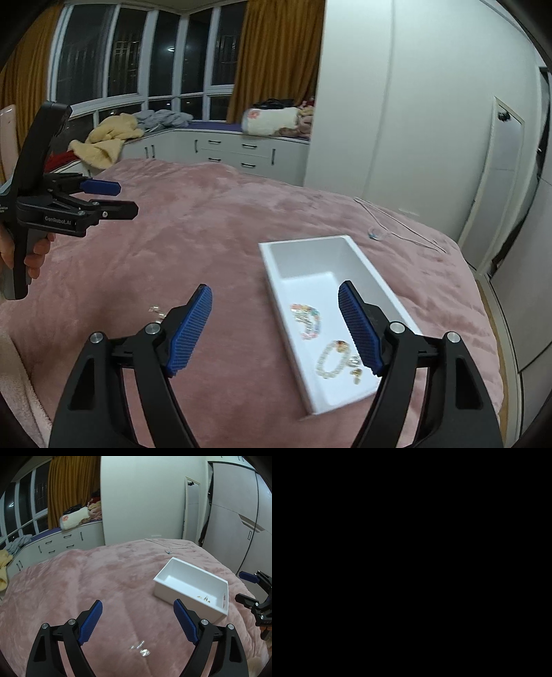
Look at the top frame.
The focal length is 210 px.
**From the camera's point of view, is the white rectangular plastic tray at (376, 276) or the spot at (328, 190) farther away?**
The spot at (328, 190)

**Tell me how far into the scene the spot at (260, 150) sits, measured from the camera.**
~163.0 centimetres

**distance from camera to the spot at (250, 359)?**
~27.7 centimetres

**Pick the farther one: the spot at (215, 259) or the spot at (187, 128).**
The spot at (187, 128)

